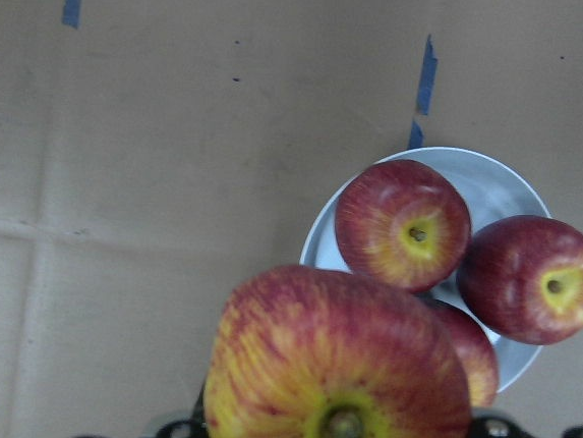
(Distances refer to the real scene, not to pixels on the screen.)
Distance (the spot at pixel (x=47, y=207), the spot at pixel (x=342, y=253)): 19.1 centimeters.
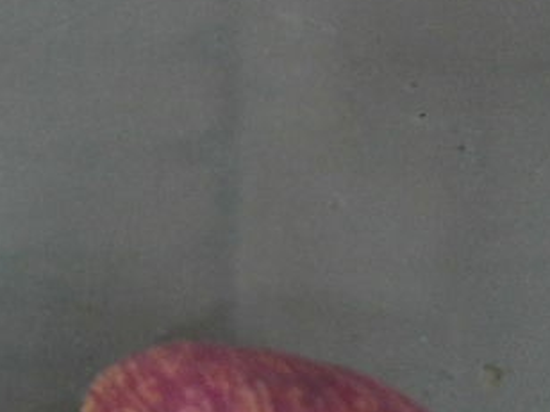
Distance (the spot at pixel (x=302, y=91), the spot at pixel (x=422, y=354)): 5.5 centimeters.
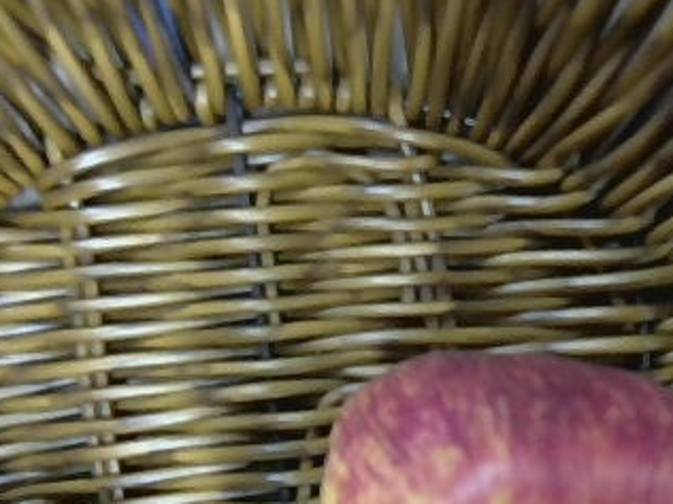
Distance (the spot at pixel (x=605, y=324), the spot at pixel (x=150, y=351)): 8.8 centimeters.
